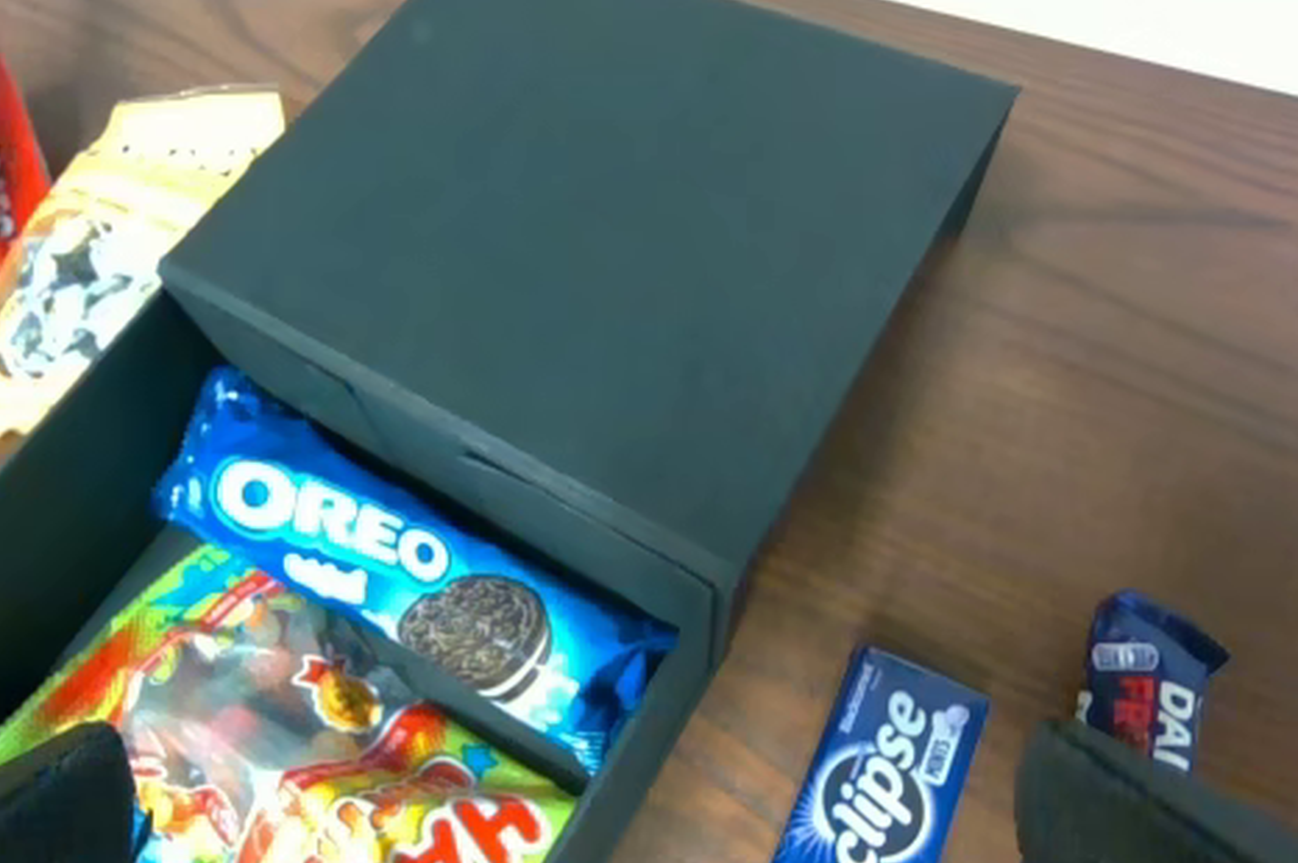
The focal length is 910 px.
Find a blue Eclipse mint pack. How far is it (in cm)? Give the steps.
Position in the image: (856, 858)
Edge pixels: (805, 776), (945, 832)
Apparent size = sqrt((945 - 805)^2 + (832 - 776)^2) = 151 px
Real size: about 3.8 cm
Depth = focal length * real size / apparent size = 910 * 3.8 / 151 = 22.9 cm
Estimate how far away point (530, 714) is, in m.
0.25
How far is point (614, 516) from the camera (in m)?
0.23
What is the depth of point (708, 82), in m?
0.28
